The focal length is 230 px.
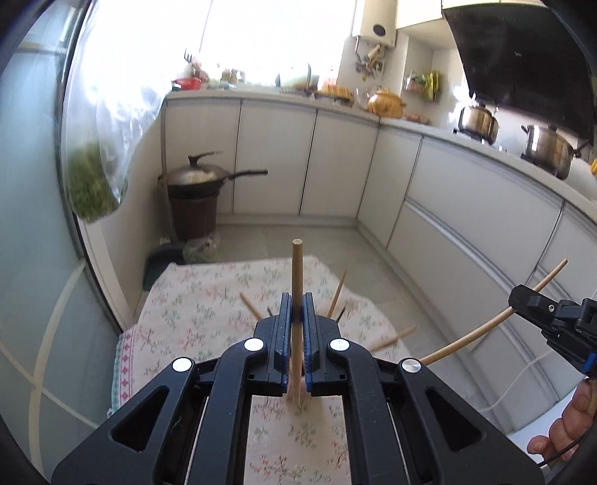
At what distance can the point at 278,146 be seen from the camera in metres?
1.14

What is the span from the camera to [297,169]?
1243 mm

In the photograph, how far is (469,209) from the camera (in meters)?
0.67

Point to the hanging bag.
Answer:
(100, 157)

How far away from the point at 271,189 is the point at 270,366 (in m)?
1.26

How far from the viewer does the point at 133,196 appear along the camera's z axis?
27.22 inches

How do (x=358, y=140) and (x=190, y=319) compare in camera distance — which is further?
(x=358, y=140)

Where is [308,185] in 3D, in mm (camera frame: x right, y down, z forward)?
(58, -341, 1312)

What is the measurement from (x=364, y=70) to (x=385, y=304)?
1724mm

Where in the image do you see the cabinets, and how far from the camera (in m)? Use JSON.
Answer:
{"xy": [466, 194], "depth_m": 0.686}

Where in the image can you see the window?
(269, 33)

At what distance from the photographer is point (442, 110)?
3.991ft

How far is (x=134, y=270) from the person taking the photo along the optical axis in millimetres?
707

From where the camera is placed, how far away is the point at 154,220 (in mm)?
947

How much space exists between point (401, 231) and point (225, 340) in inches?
38.60

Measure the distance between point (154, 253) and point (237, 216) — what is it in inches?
22.08

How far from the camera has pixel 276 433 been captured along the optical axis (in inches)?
10.93

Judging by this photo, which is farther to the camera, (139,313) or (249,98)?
(249,98)

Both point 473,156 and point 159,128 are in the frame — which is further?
point 159,128

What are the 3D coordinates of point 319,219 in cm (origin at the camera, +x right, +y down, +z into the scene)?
(13.8, -15.8, 147.0)
